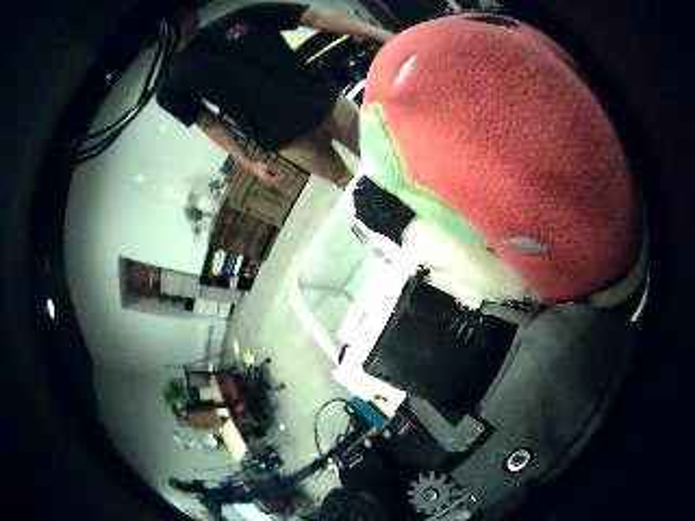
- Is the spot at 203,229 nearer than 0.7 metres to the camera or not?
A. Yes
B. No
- B. No
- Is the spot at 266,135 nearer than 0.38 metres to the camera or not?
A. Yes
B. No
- B. No
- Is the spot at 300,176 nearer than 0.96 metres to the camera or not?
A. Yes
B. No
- B. No
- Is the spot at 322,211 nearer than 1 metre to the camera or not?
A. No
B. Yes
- A. No
